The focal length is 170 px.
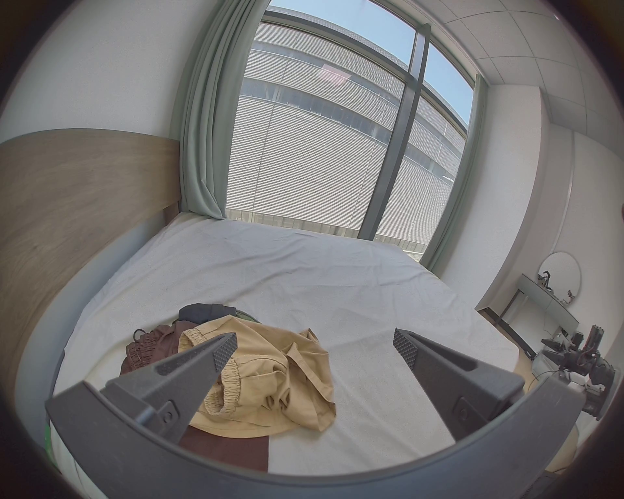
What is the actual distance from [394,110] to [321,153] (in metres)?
0.887

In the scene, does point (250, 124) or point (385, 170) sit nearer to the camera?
point (250, 124)

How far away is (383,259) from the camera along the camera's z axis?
120.0 cm

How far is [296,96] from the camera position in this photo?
0.945 meters

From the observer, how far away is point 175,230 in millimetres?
737

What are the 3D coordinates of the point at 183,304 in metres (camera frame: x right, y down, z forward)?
(-0.374, 0.160, 0.405)

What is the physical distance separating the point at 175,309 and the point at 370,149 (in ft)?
5.494

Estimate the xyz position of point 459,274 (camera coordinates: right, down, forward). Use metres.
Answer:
(1.714, 0.285, 1.561)

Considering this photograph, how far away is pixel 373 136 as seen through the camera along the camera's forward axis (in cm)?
126.3

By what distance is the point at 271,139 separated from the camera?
104.6cm

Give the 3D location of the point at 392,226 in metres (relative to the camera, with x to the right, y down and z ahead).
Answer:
(0.827, -0.240, 1.627)

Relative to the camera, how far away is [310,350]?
0.373m

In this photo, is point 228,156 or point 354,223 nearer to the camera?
point 228,156

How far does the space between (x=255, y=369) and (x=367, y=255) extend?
1.081 meters

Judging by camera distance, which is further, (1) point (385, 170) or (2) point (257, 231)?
(1) point (385, 170)

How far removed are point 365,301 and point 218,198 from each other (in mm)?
1085

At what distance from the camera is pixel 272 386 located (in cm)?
24.4

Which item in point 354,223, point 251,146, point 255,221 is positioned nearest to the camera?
point 251,146

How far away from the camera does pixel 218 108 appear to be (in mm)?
721

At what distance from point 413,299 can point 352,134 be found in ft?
4.289

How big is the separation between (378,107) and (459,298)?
1.682 meters

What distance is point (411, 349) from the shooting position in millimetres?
73

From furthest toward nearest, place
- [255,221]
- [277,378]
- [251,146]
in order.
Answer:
[255,221] > [251,146] > [277,378]
